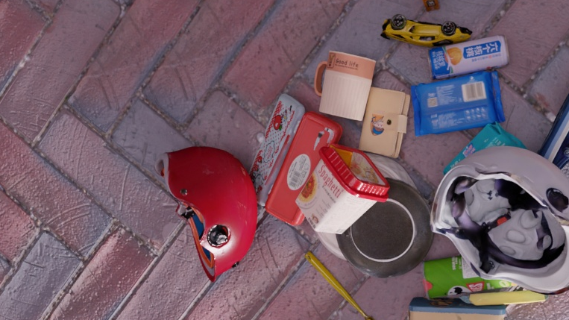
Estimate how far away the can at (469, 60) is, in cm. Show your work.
Endpoints: (430, 64), (508, 49)
True size ≈ 13.6 cm
Size in the image = √((508 − 430)² + (64 − 49)²) = 79 px
Focal length ≈ 680 px
Distance = focal length × true size / size in the image = 680 × 13.6 / 79 = 117.1 cm
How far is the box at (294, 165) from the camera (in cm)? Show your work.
Endpoints: (313, 112), (268, 213)
True size ≈ 19.7 cm
Size in the image = √((313 − 268)² + (213 − 112)²) = 111 px
Distance = focal length × true size / size in the image = 680 × 19.7 / 111 = 120.7 cm
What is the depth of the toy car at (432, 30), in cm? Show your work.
Endpoints: (381, 25), (470, 37)
True size ≈ 15.1 cm
Size in the image = √((470 − 381)² + (37 − 25)²) = 90 px
Distance = focal length × true size / size in the image = 680 × 15.1 / 90 = 114.1 cm
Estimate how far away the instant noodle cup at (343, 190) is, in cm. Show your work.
Endpoints: (303, 213), (372, 161)
True size ≈ 14.5 cm
Size in the image = √((372 − 303)² + (213 − 161)²) = 86 px
Distance = focal length × true size / size in the image = 680 × 14.5 / 86 = 114.7 cm
